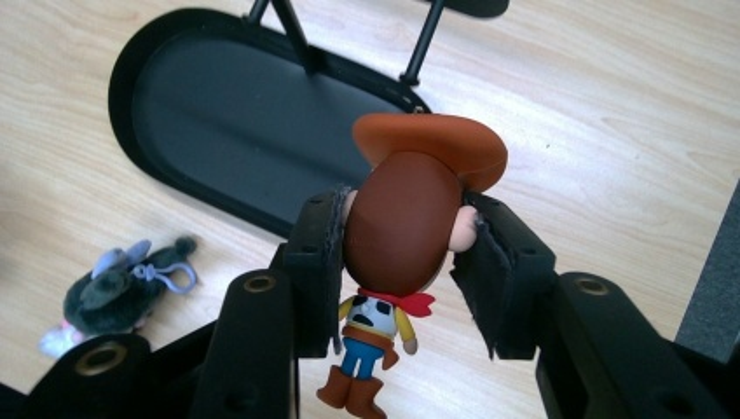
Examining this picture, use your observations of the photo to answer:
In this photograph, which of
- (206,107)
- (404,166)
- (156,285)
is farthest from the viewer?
(206,107)

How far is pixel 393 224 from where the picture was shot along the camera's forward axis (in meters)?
0.091

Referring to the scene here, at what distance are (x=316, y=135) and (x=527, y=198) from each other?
0.627 feet

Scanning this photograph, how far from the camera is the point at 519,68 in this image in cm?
32.9

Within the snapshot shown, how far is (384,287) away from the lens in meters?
0.091

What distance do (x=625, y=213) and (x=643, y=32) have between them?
0.157 metres

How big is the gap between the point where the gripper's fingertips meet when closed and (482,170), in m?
0.029

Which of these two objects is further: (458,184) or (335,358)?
(335,358)

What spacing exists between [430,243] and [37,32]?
1.498 ft

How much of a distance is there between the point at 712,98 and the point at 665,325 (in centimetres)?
19.6

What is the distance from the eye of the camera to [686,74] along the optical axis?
32.0 cm

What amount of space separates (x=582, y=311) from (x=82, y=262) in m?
0.415

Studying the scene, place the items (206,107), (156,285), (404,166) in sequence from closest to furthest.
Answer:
1. (404,166)
2. (156,285)
3. (206,107)

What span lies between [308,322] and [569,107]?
1.077 feet

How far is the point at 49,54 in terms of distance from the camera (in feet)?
1.165

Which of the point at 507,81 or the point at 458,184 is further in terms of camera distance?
the point at 507,81

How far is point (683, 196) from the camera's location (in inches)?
12.51

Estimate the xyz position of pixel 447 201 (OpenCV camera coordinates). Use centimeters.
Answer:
(2.0, -0.2, 9.5)

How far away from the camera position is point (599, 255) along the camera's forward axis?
0.320 metres

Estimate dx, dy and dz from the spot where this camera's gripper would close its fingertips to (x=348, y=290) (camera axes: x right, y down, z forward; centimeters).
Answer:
(-2.7, 6.5, 22.0)

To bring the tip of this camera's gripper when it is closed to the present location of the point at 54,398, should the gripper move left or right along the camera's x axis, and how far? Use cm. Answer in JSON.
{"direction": "left", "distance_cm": 4.9}

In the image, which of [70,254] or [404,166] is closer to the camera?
[404,166]

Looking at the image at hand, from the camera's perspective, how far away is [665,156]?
1.048 feet

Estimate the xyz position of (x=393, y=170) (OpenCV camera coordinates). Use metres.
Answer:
(0.006, -0.010, 0.100)

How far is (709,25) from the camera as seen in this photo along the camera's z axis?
12.60 inches

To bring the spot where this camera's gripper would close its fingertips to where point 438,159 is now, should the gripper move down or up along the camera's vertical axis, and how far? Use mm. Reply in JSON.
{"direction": "up", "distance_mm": 20}

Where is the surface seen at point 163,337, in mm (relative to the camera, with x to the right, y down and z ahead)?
(-186, 116, 341)
